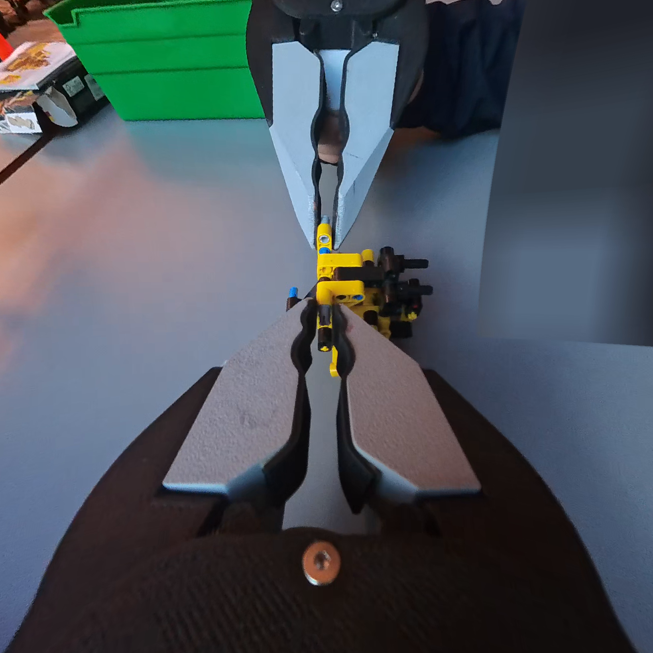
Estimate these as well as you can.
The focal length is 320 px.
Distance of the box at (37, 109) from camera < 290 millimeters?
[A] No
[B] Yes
[A] No
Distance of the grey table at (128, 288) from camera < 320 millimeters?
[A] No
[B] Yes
[B] Yes
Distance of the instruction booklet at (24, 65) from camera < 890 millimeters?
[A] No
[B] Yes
[B] Yes
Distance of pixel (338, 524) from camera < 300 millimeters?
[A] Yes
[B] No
[A] Yes
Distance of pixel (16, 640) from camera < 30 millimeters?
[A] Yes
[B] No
[B] No
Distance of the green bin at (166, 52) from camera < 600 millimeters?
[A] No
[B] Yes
[B] Yes
